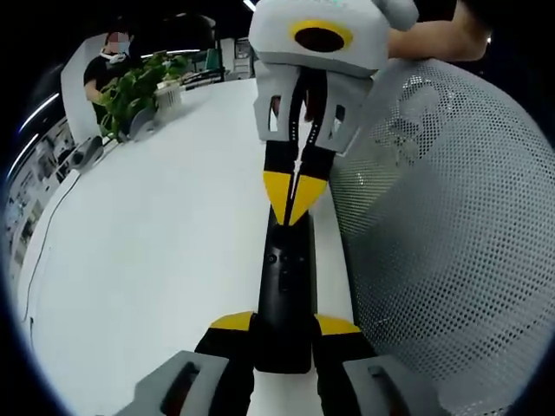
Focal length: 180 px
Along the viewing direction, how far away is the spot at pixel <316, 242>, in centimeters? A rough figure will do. Depth: 17 centimeters.
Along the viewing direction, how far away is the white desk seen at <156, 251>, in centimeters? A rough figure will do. Depth: 15 centimeters.
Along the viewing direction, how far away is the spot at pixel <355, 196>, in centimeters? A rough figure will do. Depth: 18 centimeters.
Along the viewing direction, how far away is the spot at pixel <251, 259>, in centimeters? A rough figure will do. Depth: 15 centimeters.
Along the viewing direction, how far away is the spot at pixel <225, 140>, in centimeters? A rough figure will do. Depth: 30 centimeters.
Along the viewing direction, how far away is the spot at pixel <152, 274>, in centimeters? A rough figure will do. Depth: 14 centimeters.
